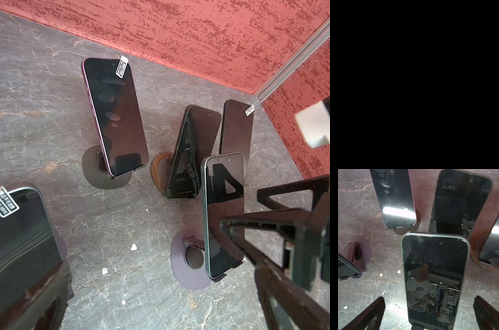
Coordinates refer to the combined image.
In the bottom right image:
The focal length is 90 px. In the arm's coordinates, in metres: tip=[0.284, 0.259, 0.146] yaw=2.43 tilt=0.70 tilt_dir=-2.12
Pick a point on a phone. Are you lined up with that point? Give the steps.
Phone: at (435, 280)
Where the gripper would land if it went straight down: (429, 295)
Error right in the picture ≈ 0.008 m
Error up in the picture ≈ 0.019 m
Picture right, in the arm's axes = (cos(yaw), sin(yaw)) = (cos(2.43), sin(2.43)) = (-0.757, 0.653)
Picture up, in the arm's axes = (-sin(yaw), cos(yaw)) = (-0.653, -0.757)
Move = error right * picture right + error up * picture up = 0.008 * (-0.757, 0.653) + 0.019 * (-0.653, -0.757) = (-0.018, -0.009) m
Goal = tip + move = (0.284, 0.259) + (-0.018, -0.009) = (0.266, 0.250) m
Distance to move = sqrt((-0.018)^2 + (-0.009)^2) = 0.02012 m
Lined up (within 0.02 m)? 0.02012 >= 0.02, so no
